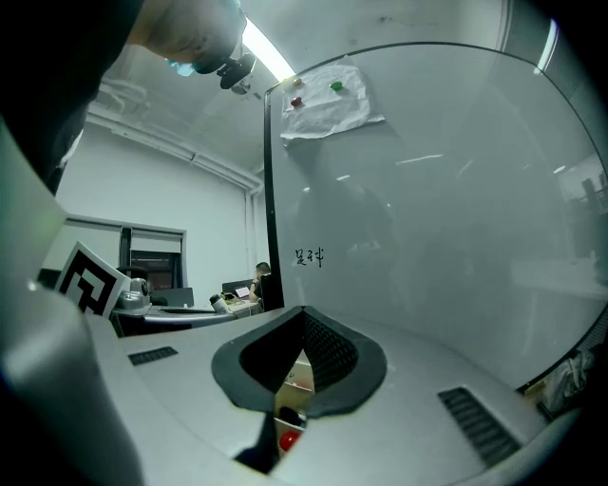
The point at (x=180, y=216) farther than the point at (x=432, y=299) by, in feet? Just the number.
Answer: 4.9
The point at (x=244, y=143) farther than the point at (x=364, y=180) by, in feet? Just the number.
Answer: 6.8
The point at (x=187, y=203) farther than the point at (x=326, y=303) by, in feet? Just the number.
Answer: 5.0
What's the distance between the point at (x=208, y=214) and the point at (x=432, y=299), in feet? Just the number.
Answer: 8.2
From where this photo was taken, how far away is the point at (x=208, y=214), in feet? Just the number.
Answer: 6.5
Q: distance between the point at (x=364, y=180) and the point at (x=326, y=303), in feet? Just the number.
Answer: 0.6
